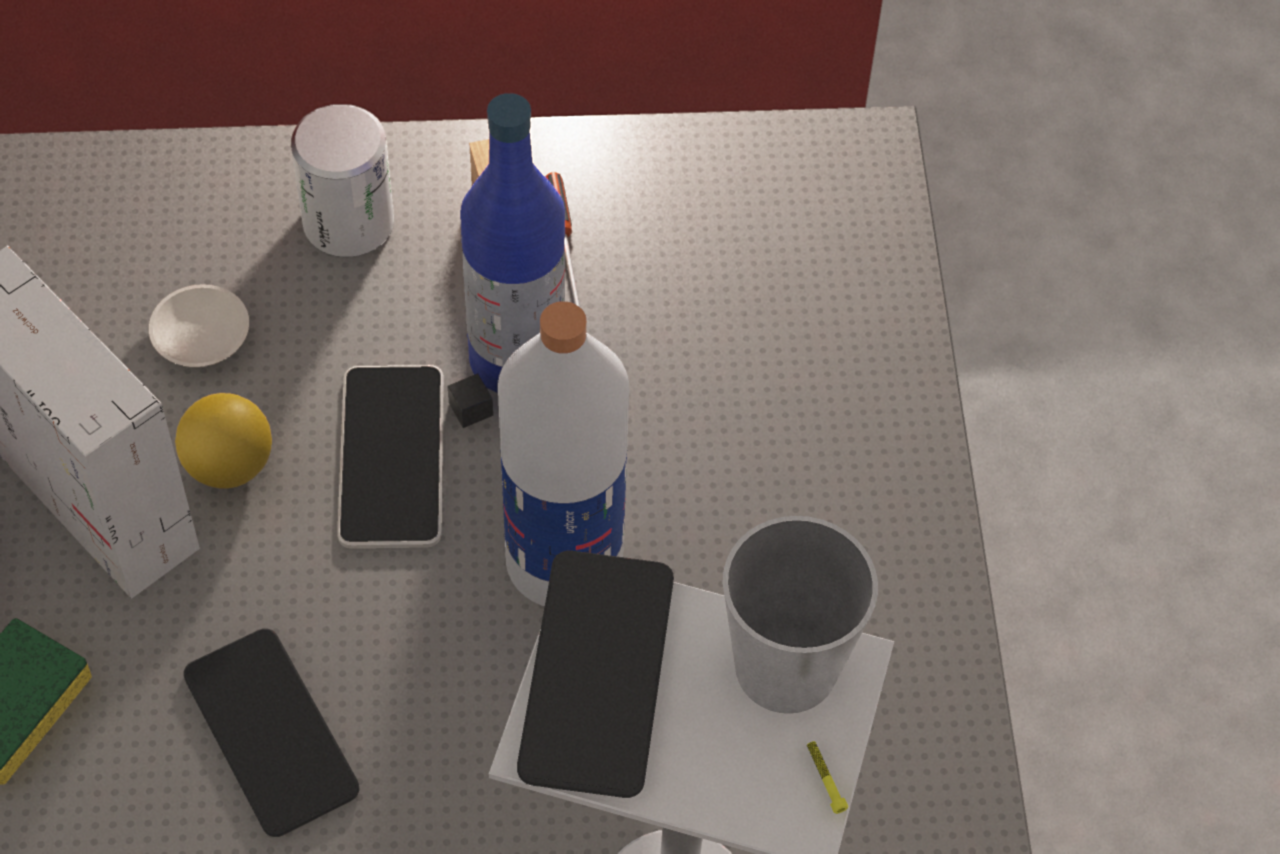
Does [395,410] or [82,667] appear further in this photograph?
[395,410]

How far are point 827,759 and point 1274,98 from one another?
76.39 inches

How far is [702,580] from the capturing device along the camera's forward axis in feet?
5.911

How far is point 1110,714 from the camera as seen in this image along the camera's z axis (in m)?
2.614

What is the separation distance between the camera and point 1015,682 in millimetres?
2632

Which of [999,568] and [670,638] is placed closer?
[670,638]

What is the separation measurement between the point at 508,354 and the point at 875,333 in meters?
0.302

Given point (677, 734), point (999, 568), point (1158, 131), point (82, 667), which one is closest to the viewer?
point (677, 734)

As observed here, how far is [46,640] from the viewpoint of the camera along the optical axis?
1.731 m

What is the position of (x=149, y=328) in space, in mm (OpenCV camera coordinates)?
(-384, -77, 1888)

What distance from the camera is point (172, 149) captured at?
2.007m

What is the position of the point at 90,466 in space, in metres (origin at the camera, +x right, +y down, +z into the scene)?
(-0.370, 0.027, 1.624)

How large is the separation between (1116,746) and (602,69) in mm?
919

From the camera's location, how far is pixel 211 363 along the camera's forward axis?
187.2 centimetres

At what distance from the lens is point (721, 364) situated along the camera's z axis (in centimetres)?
190.6

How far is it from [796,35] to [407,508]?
0.731 meters

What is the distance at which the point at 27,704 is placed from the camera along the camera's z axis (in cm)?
170.4
